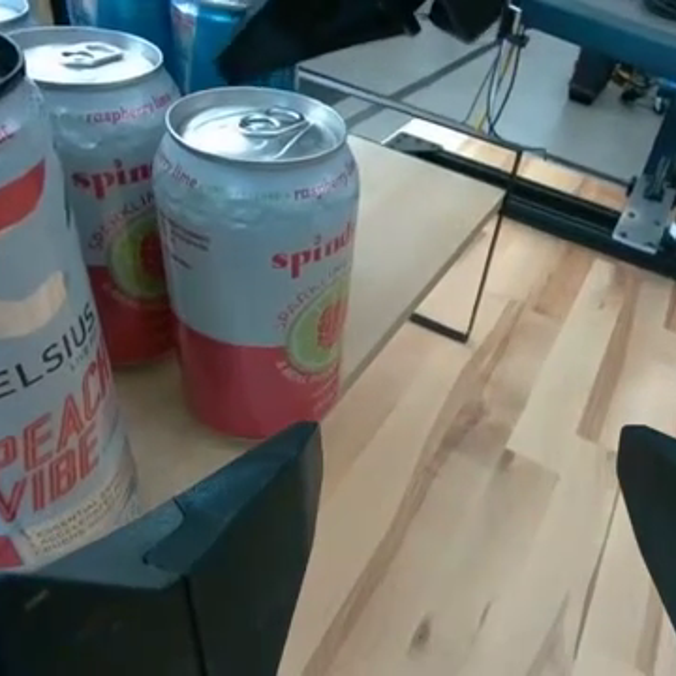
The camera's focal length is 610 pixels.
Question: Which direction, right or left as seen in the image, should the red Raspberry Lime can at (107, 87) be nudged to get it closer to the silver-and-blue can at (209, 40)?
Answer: right

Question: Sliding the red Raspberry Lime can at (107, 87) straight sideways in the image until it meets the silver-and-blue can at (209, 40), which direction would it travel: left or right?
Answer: right

